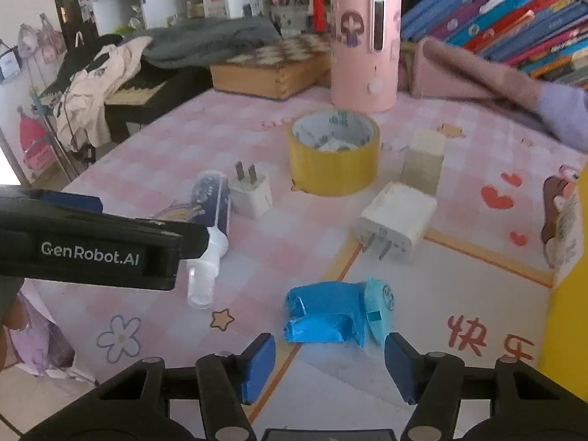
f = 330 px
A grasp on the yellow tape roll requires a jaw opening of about 8 cm.
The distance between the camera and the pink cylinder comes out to 29 cm.
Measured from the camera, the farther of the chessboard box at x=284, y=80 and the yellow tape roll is the chessboard box.
